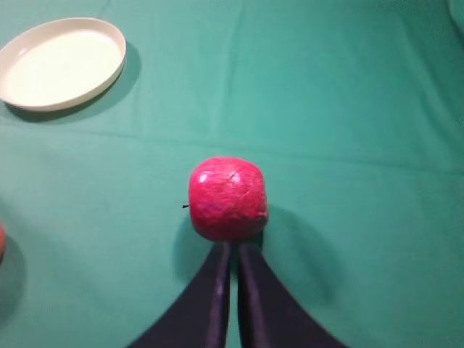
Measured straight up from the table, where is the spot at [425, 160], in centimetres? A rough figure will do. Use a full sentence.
Relative to the table, the height of the spot at [425, 160] is 0 centimetres.
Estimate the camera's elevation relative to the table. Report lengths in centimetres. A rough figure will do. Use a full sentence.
The camera is 33 centimetres above the table.
